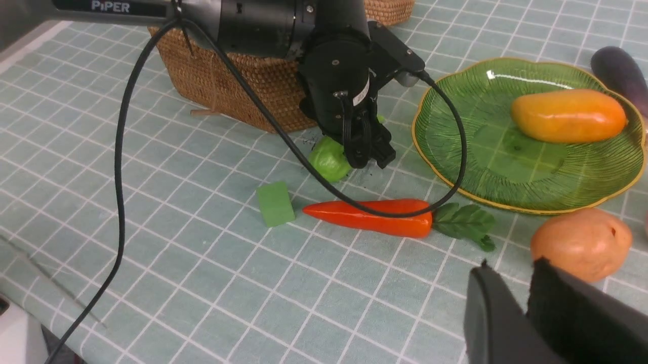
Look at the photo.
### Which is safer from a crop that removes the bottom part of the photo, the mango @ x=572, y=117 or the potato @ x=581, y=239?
the mango

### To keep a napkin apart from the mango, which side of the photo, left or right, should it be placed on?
left

